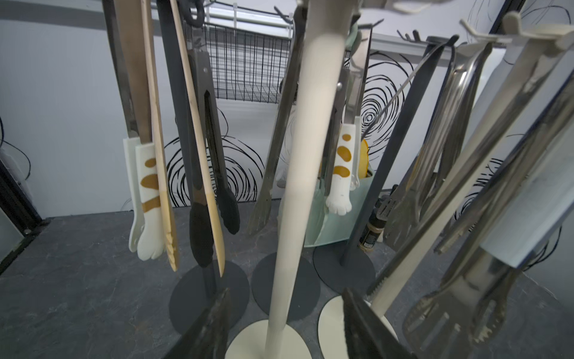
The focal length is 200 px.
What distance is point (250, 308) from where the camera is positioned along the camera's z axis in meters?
0.367

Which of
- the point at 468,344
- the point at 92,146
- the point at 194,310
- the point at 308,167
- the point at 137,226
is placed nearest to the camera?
the point at 308,167

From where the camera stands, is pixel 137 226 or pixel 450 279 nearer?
pixel 450 279

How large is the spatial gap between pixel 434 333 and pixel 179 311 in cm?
36.8

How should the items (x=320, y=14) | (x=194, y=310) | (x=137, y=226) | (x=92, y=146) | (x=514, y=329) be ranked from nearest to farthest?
(x=320, y=14), (x=137, y=226), (x=194, y=310), (x=514, y=329), (x=92, y=146)

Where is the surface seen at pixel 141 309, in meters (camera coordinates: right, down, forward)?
(-0.248, 0.206, 0.346)

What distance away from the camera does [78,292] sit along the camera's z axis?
356 millimetres

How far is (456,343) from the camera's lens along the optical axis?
157mm

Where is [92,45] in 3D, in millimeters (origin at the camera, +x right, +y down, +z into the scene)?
(-365, -243, 380)

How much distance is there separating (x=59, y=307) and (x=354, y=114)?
0.532 metres

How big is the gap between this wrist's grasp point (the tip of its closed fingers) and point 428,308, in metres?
0.153

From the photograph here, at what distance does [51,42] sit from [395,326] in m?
0.794

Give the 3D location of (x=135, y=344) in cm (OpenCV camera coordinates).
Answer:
(-22.9, 23.4, 30.7)

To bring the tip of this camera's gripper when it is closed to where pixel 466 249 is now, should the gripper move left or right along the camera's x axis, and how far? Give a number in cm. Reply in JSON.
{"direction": "right", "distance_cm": 14.1}

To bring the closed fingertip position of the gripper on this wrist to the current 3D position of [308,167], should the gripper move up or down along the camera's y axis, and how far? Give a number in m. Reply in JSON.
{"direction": "up", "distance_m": 0.058}

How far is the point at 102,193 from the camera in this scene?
0.518 meters

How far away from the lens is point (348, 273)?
0.442 metres

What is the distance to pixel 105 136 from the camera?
1.518 ft

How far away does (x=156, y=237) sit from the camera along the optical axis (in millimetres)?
217

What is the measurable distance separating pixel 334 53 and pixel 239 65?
1.382 feet

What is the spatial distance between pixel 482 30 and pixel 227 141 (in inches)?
29.96

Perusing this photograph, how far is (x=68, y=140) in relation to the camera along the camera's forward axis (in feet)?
1.469

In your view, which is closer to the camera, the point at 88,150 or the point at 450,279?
the point at 450,279

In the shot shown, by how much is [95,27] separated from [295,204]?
1.670 feet

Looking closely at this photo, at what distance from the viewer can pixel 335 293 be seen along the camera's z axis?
406mm

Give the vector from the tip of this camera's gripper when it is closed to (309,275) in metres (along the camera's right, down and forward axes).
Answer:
(0.052, 0.137, 0.331)
